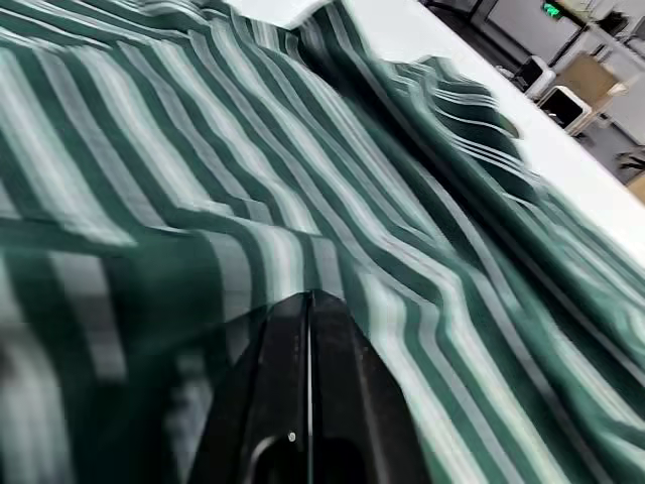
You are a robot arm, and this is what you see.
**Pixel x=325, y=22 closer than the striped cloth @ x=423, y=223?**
No

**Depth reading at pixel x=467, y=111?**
About 26.4 cm.

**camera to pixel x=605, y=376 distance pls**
Maybe 15.9 cm.

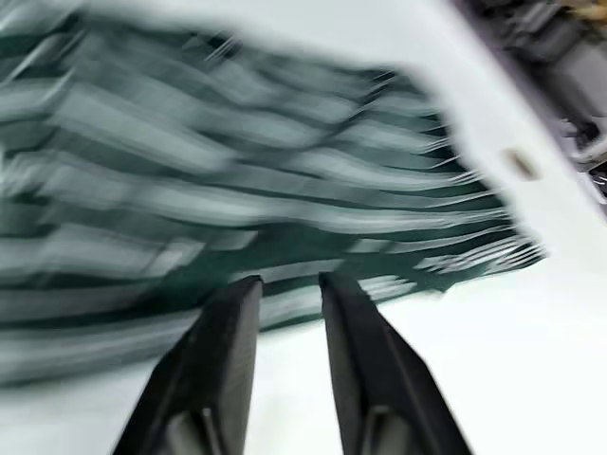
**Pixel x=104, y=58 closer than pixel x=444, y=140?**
Yes

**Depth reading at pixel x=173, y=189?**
About 15.2 cm.

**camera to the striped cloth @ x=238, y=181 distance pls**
Maybe 17.2 cm.

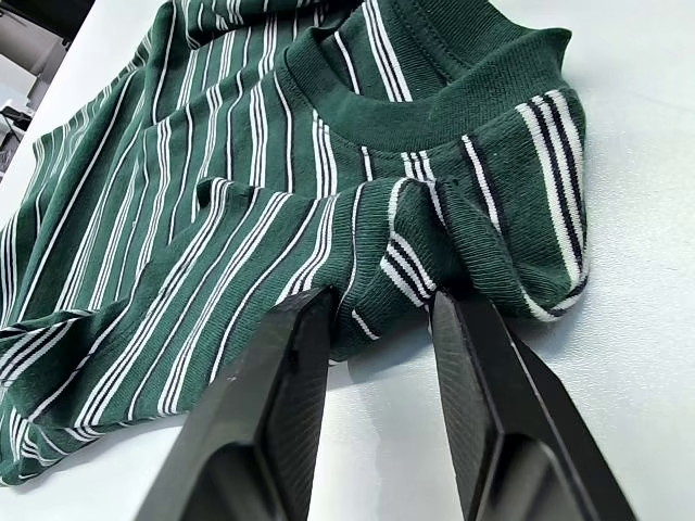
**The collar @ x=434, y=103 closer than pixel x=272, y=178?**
Yes

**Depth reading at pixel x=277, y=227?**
About 13.3 cm.

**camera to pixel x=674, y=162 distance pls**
Maybe 8.9 cm.

